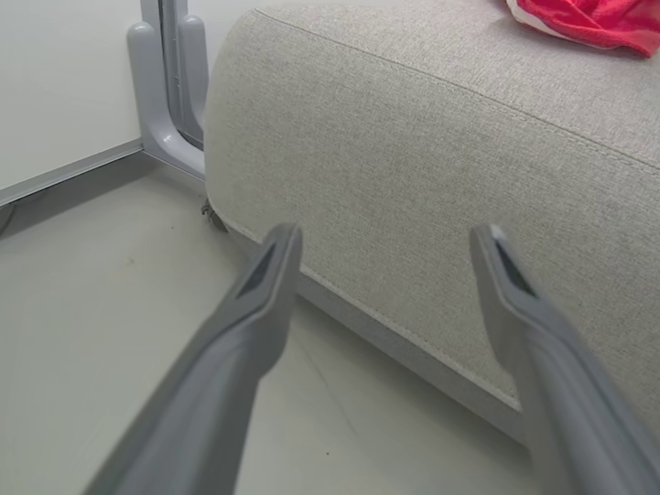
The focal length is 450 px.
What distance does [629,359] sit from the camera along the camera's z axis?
0.880 feet

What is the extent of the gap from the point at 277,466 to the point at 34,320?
0.315 meters

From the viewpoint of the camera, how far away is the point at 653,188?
0.234 meters

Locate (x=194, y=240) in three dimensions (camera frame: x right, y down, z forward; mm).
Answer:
(-183, -12, 649)

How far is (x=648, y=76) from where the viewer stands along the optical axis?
28.1cm

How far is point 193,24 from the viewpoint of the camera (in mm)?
648

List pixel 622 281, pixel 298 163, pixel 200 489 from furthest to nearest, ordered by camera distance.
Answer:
pixel 298 163
pixel 622 281
pixel 200 489

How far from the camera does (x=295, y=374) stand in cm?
50.5

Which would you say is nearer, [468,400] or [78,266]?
[468,400]

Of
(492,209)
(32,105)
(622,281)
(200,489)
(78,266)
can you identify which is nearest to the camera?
(200,489)

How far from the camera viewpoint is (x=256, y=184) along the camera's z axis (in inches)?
17.22

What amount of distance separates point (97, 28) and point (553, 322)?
63.9 cm

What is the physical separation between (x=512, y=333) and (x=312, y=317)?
494 mm

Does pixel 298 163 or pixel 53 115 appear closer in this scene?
pixel 298 163

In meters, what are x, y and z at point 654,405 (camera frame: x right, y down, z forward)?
(0.214, 0.107, 0.272)

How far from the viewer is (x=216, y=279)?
1.972ft

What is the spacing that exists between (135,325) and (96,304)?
0.191 ft

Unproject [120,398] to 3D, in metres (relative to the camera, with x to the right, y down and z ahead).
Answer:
(-0.200, 0.145, 0.477)

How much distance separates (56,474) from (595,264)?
0.465m

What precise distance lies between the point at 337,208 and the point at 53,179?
0.432 meters

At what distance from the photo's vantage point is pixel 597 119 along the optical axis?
25.6cm

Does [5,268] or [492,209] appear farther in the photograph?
[5,268]

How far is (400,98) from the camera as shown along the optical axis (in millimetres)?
311
